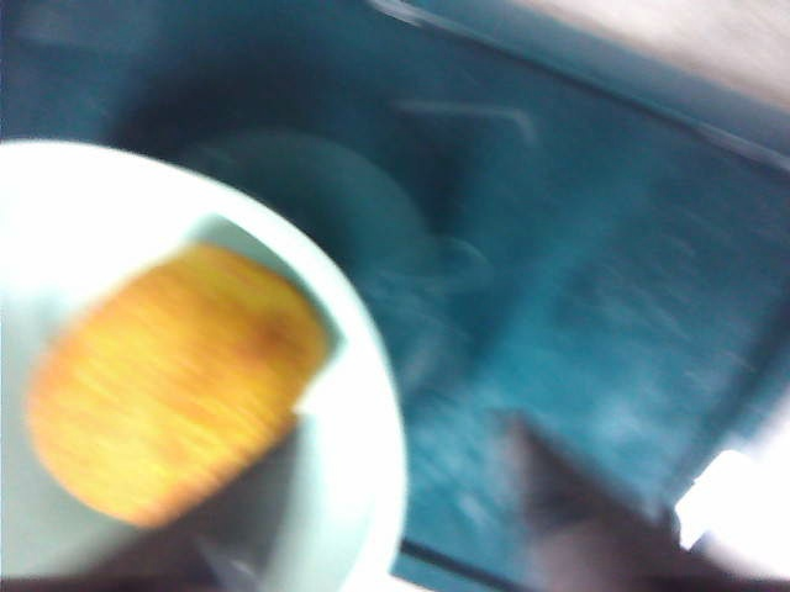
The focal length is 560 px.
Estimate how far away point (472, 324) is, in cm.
15.5
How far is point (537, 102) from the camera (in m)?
0.138
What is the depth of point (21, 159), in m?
0.115
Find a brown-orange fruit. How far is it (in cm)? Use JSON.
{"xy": [163, 394], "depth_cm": 10.9}
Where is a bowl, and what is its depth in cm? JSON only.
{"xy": [316, 543], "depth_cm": 12.8}
